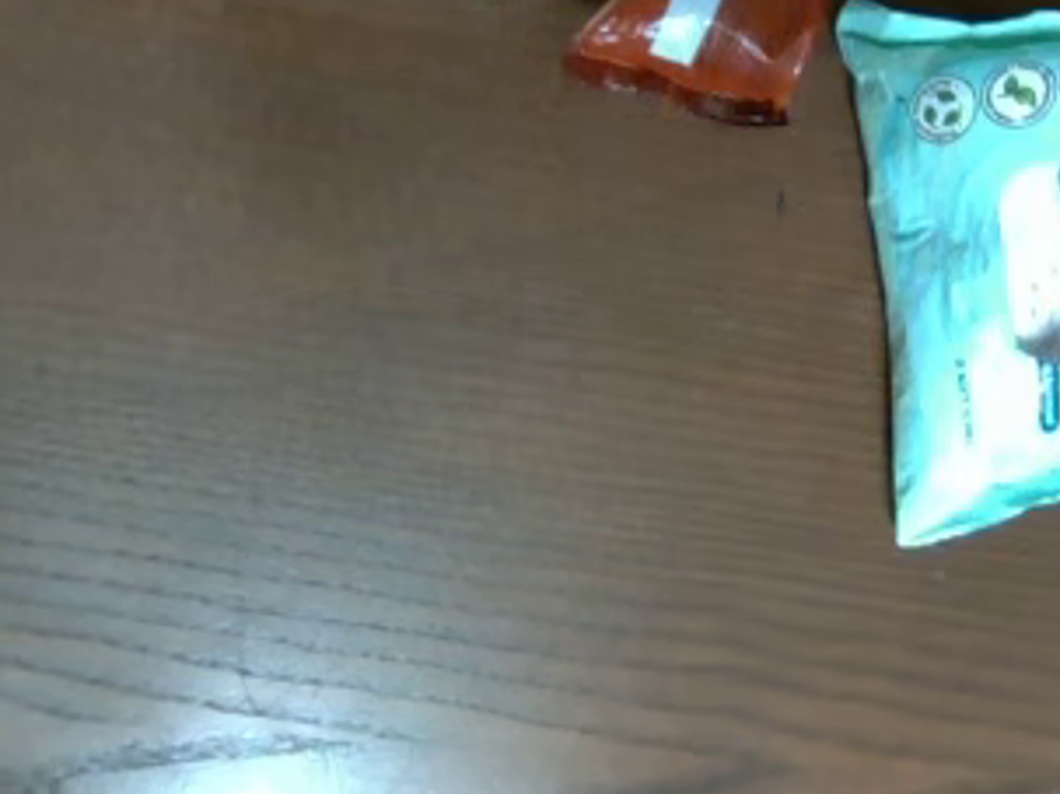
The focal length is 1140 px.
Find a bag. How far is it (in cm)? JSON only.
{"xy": [1040, 397], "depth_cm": 26.1}
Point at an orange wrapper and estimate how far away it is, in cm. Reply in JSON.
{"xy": [697, 36], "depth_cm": 22.4}
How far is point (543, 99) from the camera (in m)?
0.261
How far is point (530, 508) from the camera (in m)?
0.280
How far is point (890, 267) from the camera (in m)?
0.273
